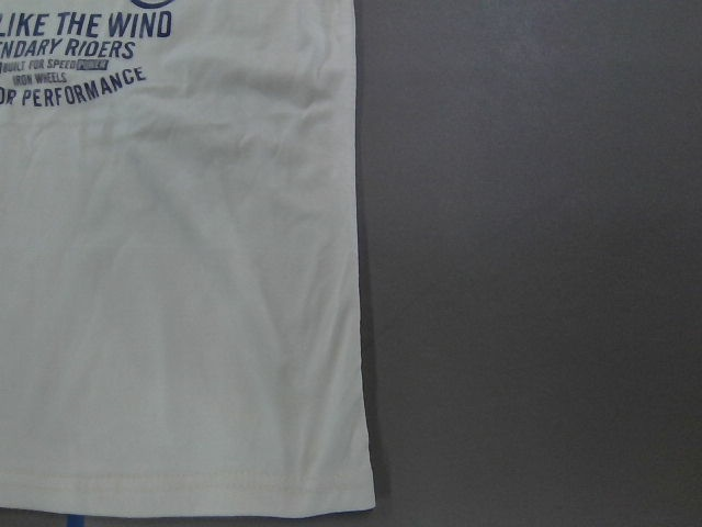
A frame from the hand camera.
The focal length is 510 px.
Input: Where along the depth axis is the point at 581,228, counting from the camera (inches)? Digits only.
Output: 10.6
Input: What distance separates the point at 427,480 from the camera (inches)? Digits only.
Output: 10.2
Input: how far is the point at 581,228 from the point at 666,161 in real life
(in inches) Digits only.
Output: 2.3
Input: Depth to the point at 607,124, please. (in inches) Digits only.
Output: 10.9
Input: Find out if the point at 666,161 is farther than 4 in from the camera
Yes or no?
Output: Yes
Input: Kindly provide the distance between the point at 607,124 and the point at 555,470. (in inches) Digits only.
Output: 7.3
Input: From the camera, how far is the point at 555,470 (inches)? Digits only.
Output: 10.0
